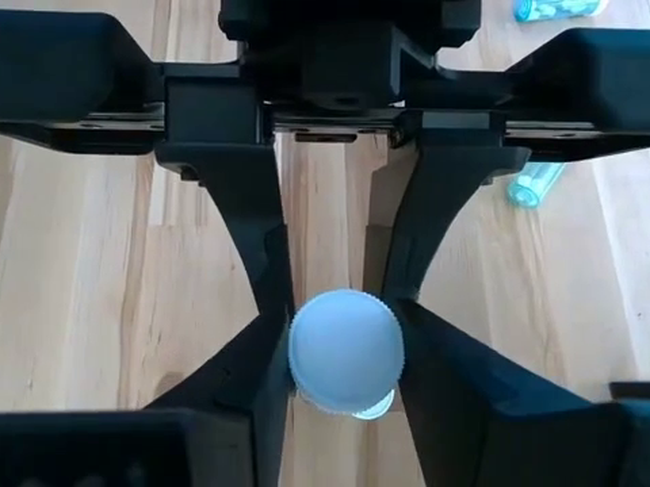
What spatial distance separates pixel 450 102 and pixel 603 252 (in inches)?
9.37

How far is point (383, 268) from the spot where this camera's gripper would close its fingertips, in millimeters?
30

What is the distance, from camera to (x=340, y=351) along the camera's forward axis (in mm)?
93

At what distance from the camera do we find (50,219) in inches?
10.85

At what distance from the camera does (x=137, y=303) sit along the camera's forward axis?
0.27 m

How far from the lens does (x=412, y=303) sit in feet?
0.34

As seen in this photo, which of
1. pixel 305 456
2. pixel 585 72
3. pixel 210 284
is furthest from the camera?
pixel 210 284

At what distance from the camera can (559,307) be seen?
11.26 inches

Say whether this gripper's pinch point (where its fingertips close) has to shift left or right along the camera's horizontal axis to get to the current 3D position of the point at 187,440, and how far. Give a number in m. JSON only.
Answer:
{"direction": "left", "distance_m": 0.017}

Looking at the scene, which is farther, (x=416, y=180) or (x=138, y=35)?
(x=138, y=35)

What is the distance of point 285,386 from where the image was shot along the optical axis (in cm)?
9.0

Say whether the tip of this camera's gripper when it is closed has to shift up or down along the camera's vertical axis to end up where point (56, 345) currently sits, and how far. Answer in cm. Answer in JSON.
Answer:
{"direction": "down", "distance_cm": 4.3}

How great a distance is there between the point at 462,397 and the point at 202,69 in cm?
9.0

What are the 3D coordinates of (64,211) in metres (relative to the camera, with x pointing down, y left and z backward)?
(-0.021, 0.171, -0.278)

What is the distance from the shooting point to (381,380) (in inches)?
3.64

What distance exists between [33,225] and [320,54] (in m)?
0.26

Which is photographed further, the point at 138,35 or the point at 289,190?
the point at 138,35

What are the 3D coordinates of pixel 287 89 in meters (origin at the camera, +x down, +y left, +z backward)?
(-0.039, 0.010, -0.112)

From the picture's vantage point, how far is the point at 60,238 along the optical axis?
0.895ft

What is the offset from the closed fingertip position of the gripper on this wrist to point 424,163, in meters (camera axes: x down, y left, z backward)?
(-0.040, -0.021, -0.008)

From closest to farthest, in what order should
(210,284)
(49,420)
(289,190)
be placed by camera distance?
(49,420) < (210,284) < (289,190)

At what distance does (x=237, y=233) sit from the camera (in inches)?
4.80

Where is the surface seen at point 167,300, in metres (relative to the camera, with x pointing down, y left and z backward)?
(0.036, 0.098, -0.267)

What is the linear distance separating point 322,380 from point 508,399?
4.0 cm

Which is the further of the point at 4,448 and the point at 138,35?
the point at 138,35

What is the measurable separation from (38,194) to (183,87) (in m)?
0.24

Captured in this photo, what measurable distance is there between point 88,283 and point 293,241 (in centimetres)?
13.1
